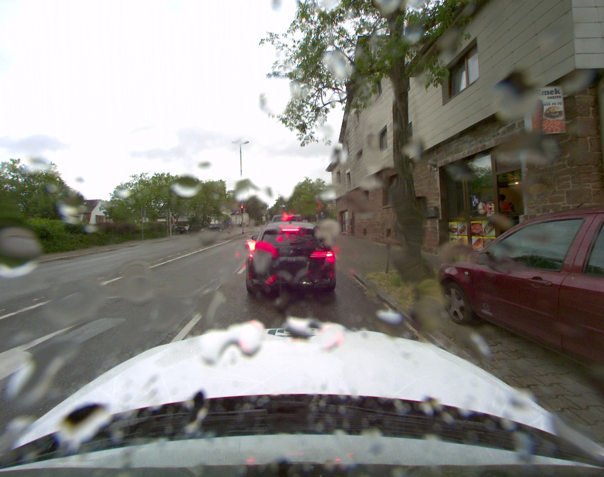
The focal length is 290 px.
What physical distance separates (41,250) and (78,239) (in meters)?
2.88

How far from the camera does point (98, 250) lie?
17960 millimetres

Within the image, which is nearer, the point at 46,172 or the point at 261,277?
the point at 261,277

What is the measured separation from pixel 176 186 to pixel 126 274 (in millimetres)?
49897

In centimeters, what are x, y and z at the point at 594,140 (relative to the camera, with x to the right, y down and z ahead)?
(536, -179, 546)

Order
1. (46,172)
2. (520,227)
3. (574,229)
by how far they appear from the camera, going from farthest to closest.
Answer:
1. (46,172)
2. (520,227)
3. (574,229)

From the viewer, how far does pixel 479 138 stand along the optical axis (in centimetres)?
788

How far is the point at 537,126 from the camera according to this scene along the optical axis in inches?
216

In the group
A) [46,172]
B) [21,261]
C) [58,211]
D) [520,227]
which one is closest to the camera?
[520,227]

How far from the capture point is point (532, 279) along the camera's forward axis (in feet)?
9.02

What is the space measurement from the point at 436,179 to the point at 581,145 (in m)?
4.71

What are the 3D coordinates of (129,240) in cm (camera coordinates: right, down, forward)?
(-1628, 18, 2616)

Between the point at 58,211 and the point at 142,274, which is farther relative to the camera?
the point at 58,211

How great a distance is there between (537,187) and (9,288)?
1267 centimetres

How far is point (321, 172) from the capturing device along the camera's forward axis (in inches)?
1366

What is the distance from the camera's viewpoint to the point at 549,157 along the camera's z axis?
598cm

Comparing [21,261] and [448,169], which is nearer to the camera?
[448,169]

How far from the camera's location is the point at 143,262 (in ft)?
35.8

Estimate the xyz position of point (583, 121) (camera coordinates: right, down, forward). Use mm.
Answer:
(5155, -2131, 5417)

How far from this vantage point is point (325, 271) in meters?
5.46

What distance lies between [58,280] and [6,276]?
331 centimetres

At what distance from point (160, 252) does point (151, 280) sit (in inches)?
312

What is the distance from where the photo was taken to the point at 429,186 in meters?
10.6
